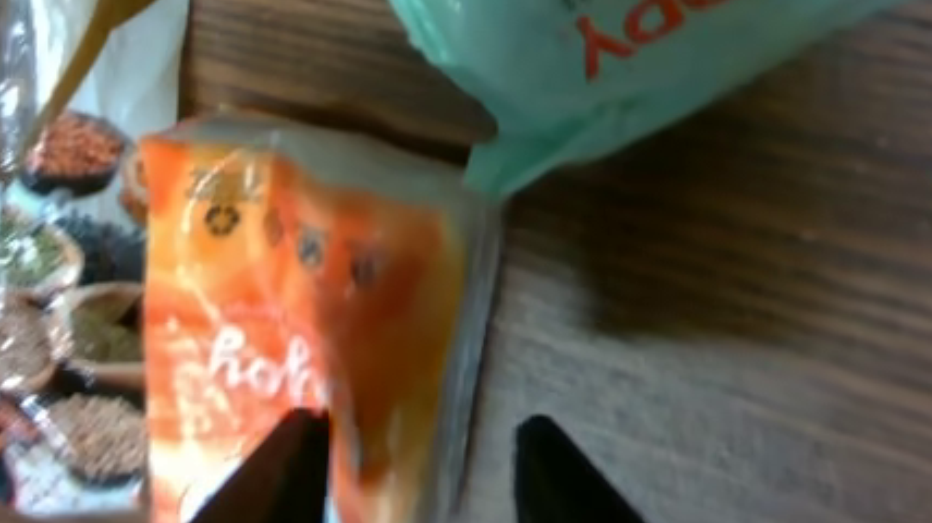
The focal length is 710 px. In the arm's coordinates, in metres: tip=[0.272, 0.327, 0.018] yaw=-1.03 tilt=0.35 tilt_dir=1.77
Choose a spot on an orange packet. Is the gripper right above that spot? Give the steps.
Orange packet: at (290, 323)
Going straight down, the gripper lands at: (433, 432)
Error right in the picture: about -0.021 m
Error up in the picture: about 0.013 m
Picture right, in the arm's axes = (cos(yaw), sin(yaw)) = (cos(-1.03), sin(-1.03)) = (0.515, -0.857)
Picture up, in the arm's axes = (-sin(yaw), cos(yaw)) = (0.857, 0.515)
Move = error right * picture right + error up * picture up = -0.021 * (0.515, -0.857) + 0.013 * (0.857, 0.515) = (0.000, 0.025) m
Target = tip + move = (0.272, 0.327) + (0.000, 0.025) = (0.272, 0.352) m
Distance to move = sqrt(0.000^2 + 0.025^2) = 0.025 m
Lined up (within 0.02 m)? 0.025 >= 0.02, so no
